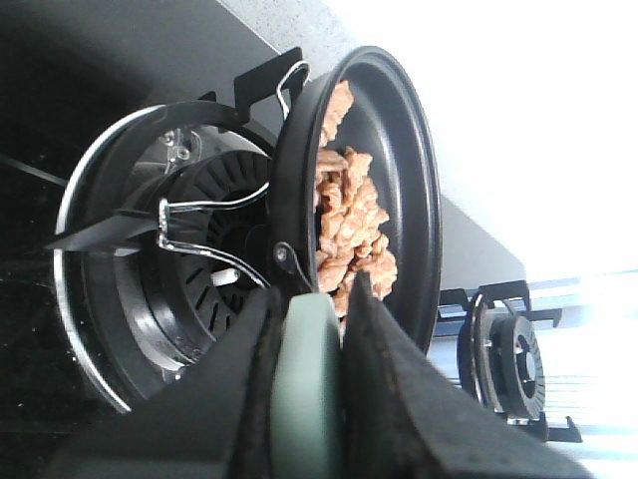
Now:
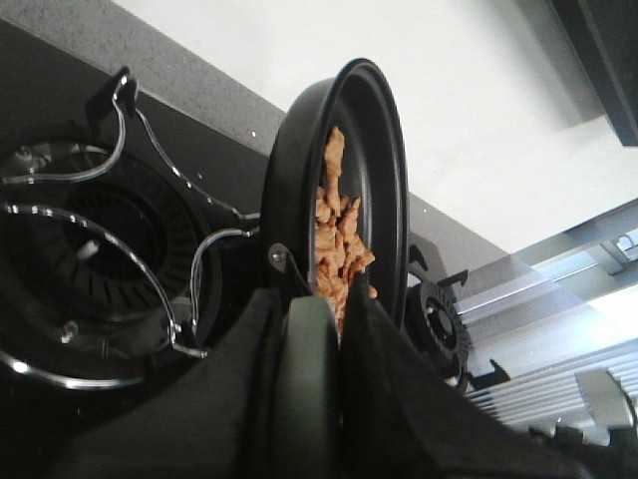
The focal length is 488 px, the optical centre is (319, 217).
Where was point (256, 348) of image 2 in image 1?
on the gripper
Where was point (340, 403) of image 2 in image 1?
on the gripper
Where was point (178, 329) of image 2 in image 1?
hidden
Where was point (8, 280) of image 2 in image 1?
[138, 303]
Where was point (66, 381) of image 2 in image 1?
hidden
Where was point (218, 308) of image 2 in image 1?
hidden
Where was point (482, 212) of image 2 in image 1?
[575, 235]
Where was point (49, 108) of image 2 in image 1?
[193, 72]
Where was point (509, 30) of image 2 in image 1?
out of view
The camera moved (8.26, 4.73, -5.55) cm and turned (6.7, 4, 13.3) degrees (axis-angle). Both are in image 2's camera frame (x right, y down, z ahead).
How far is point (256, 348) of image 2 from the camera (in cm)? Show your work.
In image 1: it moves with the camera, so can't triangulate
Estimated depth ≈ 8.9 cm
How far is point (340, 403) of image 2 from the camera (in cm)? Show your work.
In image 1: it moves with the camera, so can't triangulate
Estimated depth ≈ 10.1 cm
